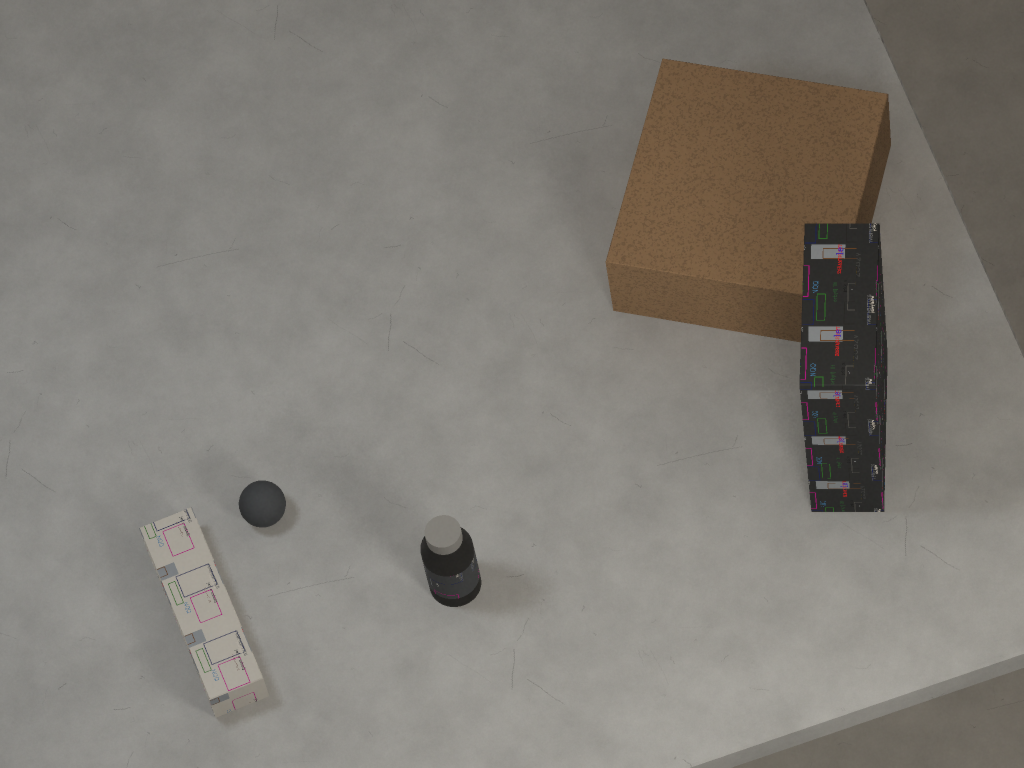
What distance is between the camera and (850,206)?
397.9 cm

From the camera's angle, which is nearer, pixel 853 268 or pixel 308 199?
pixel 853 268

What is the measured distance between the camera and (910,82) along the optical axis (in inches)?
203.74

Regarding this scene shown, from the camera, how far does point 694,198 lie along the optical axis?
3998mm

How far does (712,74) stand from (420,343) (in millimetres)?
342

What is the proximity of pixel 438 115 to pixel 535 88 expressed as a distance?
89mm

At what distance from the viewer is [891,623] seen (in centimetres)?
387.5

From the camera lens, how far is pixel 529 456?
13.079ft

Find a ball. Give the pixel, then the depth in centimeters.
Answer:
[262,503], 394.7 centimeters

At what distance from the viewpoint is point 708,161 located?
401.5 centimetres

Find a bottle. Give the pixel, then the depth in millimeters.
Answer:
(450, 562), 3862 millimeters

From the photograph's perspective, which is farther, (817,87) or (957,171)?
(957,171)

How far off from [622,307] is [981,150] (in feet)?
3.86

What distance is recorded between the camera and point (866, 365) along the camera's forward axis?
3.75 meters

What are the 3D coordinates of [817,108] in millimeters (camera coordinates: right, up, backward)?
(261, 236, -4030)

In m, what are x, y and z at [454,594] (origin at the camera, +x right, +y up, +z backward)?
(-0.048, -0.174, -3.903)

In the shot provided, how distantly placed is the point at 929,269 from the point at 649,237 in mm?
249

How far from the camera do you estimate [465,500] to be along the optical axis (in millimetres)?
3972
